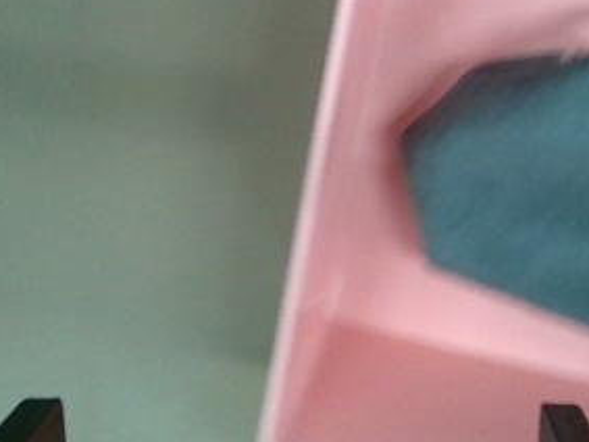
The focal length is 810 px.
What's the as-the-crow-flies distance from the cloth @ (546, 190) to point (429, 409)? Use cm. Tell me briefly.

Straight line: 13.4 cm.

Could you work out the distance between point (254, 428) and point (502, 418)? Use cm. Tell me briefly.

~16.4 cm

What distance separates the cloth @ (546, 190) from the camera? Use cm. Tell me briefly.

Looks like 35.2 cm.

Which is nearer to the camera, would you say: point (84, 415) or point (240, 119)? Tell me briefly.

Point (240, 119), I think.

